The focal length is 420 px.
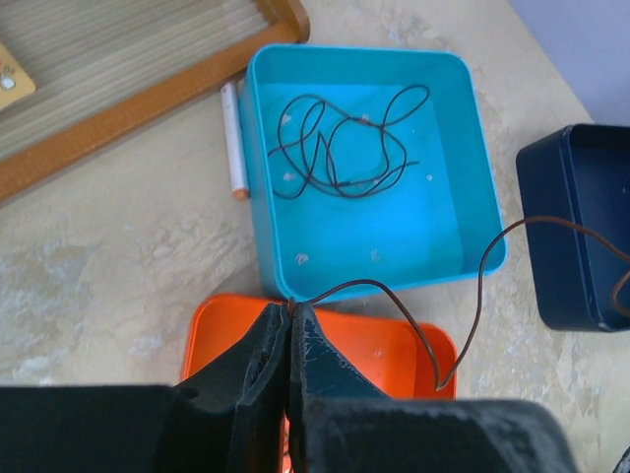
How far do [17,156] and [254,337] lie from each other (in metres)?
0.255

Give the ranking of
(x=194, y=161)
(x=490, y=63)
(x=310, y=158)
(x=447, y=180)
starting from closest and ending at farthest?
(x=194, y=161)
(x=310, y=158)
(x=447, y=180)
(x=490, y=63)

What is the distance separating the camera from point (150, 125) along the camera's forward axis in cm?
32.3

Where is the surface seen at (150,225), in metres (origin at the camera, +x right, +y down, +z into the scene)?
(-0.121, -0.008, 0.309)

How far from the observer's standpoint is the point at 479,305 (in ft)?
1.243

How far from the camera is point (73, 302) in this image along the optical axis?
0.286 meters

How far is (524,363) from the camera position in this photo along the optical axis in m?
0.383

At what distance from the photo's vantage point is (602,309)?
1.373ft

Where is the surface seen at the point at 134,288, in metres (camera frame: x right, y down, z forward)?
(-0.128, 0.037, 0.299)

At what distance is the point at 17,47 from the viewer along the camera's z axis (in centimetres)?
30.1

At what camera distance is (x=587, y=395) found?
0.398 metres

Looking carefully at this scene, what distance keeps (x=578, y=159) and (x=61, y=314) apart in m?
0.494

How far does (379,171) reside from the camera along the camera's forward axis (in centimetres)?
37.1

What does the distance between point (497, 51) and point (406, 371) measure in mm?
338

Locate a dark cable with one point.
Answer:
[362,283]

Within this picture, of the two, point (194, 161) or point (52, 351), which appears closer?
point (52, 351)

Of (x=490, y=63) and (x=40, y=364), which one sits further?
(x=490, y=63)

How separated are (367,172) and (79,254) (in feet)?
0.764
